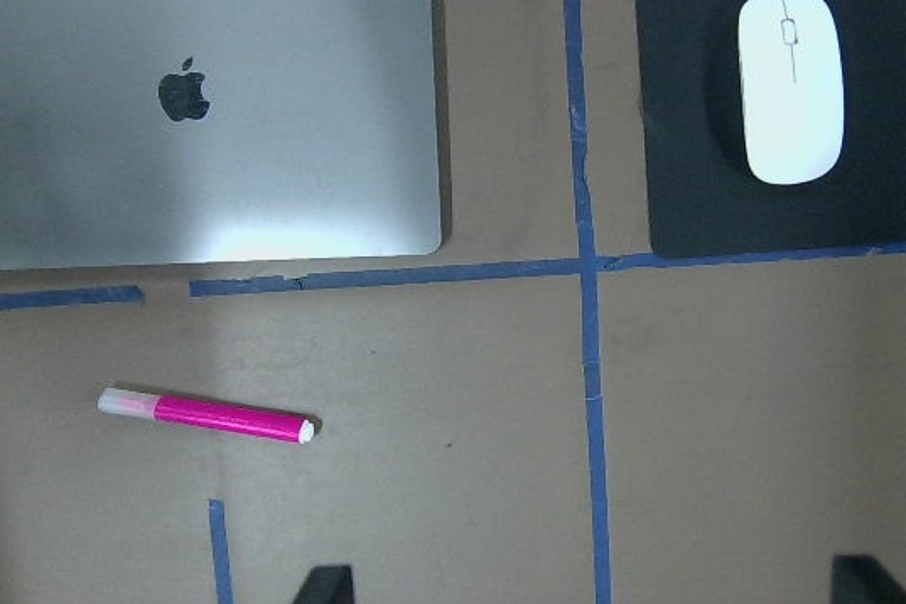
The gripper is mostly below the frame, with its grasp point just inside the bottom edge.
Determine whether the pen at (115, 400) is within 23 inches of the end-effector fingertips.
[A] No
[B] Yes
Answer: B
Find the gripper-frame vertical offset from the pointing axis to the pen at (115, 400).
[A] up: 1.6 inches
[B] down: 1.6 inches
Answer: B
